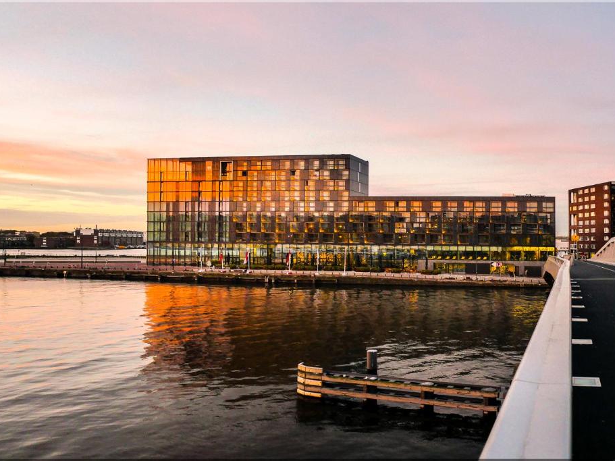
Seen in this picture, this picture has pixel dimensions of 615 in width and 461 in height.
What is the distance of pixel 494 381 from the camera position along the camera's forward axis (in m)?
35.7

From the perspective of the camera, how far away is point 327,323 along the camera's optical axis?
63.5 metres

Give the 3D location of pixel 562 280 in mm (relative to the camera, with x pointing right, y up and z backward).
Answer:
(23257, -4565, -49108)

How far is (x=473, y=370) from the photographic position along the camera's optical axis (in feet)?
129

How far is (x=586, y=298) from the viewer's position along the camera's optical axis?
130 ft

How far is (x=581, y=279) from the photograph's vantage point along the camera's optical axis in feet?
196

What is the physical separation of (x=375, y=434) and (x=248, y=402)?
8829mm

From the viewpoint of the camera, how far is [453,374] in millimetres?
37997

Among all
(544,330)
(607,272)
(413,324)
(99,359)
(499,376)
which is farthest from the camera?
(607,272)

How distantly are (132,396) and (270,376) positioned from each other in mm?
9133

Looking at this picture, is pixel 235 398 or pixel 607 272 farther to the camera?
pixel 607 272

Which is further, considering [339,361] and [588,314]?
[339,361]

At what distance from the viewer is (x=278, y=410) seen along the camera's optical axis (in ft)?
99.0

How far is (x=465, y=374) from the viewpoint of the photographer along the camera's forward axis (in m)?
38.1

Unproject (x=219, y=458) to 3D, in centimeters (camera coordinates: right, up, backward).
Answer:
(-389, -1005, -2410)

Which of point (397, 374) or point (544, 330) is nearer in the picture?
point (544, 330)

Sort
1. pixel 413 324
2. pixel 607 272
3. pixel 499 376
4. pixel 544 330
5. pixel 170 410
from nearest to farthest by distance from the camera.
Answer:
pixel 544 330 → pixel 170 410 → pixel 499 376 → pixel 413 324 → pixel 607 272

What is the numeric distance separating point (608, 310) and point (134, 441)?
27761 millimetres

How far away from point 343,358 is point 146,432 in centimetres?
1980

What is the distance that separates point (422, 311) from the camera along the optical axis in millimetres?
74245

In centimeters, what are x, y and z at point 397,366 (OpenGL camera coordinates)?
(682, -1024, -4093)

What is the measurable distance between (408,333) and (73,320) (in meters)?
40.9

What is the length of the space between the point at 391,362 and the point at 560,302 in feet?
50.8
